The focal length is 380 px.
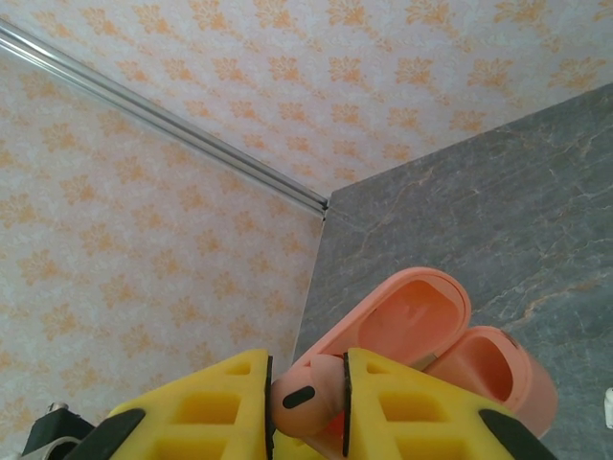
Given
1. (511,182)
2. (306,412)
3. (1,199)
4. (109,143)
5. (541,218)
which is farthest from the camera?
(109,143)

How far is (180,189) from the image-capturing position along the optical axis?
74.7 cm

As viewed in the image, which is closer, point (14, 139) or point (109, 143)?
point (14, 139)

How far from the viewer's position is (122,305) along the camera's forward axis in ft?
2.137

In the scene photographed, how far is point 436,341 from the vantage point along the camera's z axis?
9.3 cm

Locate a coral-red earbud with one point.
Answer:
(308, 396)

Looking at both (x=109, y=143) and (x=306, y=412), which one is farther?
(x=109, y=143)

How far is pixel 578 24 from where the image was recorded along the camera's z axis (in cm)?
39.4

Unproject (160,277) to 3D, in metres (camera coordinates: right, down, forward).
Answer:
(-0.280, 0.094, 0.697)

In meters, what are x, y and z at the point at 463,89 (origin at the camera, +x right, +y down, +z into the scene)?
(0.209, -0.188, 0.510)

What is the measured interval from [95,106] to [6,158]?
16.9cm

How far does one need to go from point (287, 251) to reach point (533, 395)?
79.6cm

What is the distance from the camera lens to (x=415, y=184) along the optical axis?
0.654 meters

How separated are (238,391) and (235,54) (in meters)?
0.569

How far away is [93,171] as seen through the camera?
0.661 m

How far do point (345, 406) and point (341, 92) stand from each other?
0.550m

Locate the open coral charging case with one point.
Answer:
(436,331)

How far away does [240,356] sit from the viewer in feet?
0.276

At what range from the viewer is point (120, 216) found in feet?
2.210
